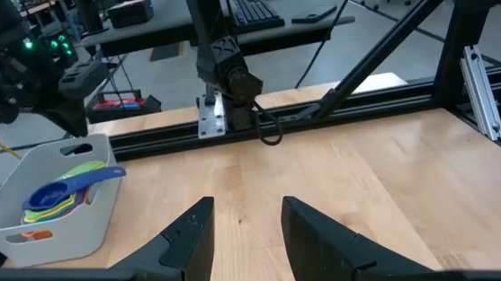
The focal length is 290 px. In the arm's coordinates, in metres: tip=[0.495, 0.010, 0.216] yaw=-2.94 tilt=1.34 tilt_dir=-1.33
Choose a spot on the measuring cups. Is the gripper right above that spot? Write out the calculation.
Measuring cups: pixel (66, 194)
Where the gripper would land: below the picture
Offset right in the picture ≈ -0.238 m
Offset up in the picture ≈ 0.211 m
Picture right, in the arm's axes = (cos(yaw), sin(yaw)) = (cos(-2.94), sin(-2.94)) = (-0.980, -0.200)
Picture up, in the arm's axes = (-sin(yaw), cos(yaw)) = (0.200, -0.980)
Move = offset right × picture right + offset up × picture up = -0.238 × (-0.980, -0.200) + 0.211 × (0.200, -0.980) = (0.275, -0.159) m
Goal = tip + move = (0.495, 0.010) + (0.275, -0.159) = (0.770, -0.149) m
Length of the move = √(0.275² + (-0.159)²) = 0.318 m
Lined up (within 0.02 m)? 0.318 ≥ 0.02, so no
